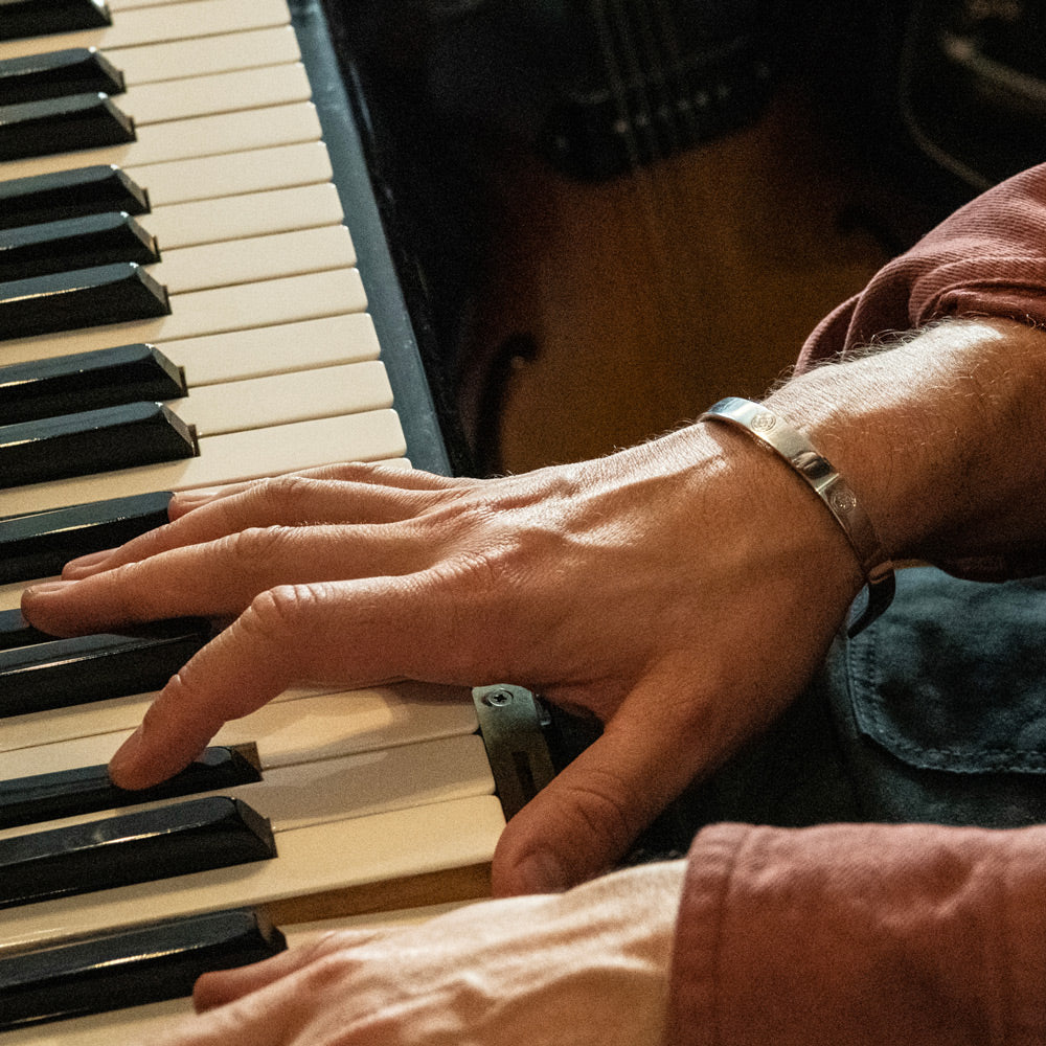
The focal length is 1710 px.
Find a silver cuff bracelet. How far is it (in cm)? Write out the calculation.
Position in the image: (825, 493)
Edge pixels: (735, 396), (890, 599)
Span in pixels = sqrt((890 - 735)**2 + (599 - 396)**2) = 255 px
Actual span ~ 5.6 cm
Depth = focal length * actual span / span in pixels = 1710 * 5.6 / 255 = 37.6 cm
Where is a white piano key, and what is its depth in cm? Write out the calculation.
Position in the image: (285, 399)
Edge pixels: (174, 413), (387, 384)
Span in pixels = sqrt((387 - 174)**2 + (413 - 384)**2) = 215 px
Actual span ~ 5.1 cm
Depth = focal length * actual span / span in pixels = 1710 * 5.1 / 215 = 40.6 cm
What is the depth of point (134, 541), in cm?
37.5
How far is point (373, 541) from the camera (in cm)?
37.0
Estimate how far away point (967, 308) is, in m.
0.408
